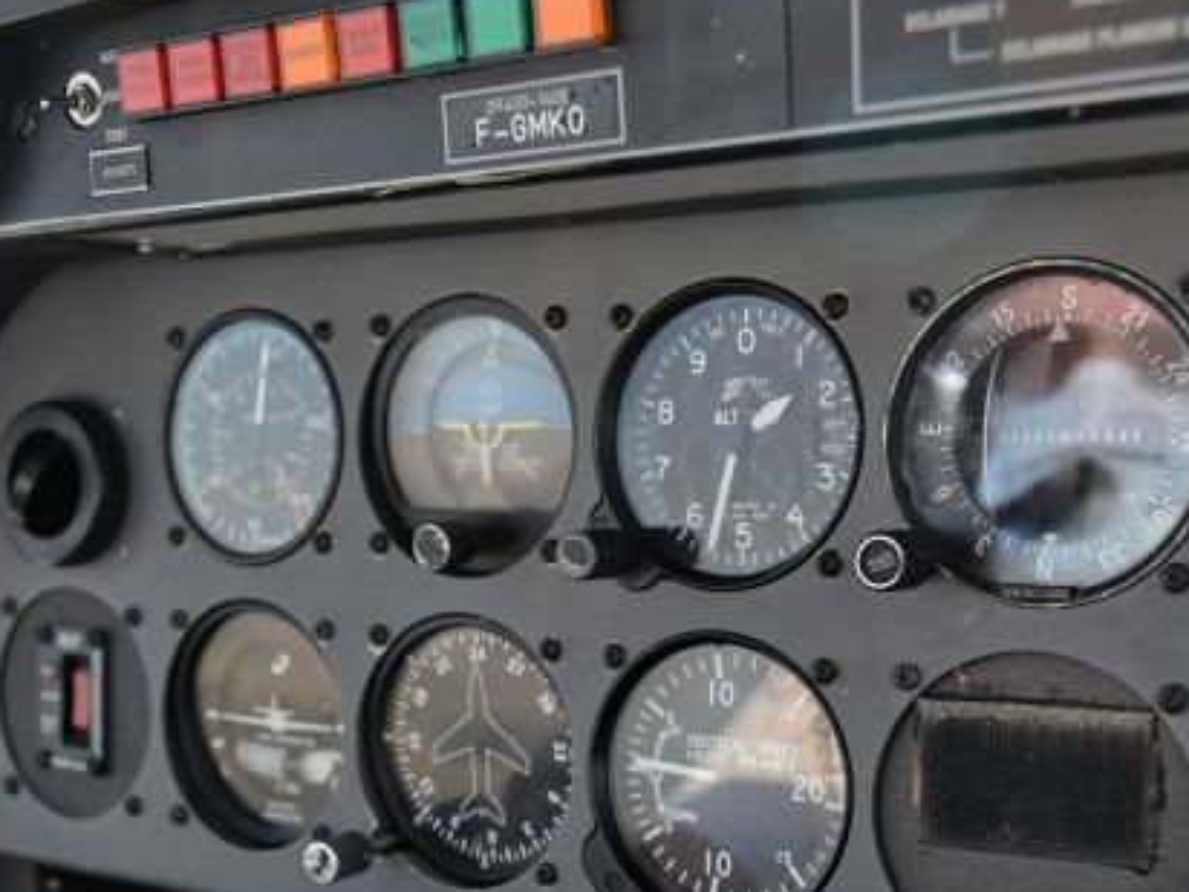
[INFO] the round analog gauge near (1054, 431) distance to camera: 67.3 cm
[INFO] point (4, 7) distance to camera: 75.5 cm
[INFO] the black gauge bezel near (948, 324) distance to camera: 68.5 cm
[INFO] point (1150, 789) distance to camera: 66.5 cm
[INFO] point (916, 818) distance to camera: 70.7 cm
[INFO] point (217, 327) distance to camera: 84.3 cm
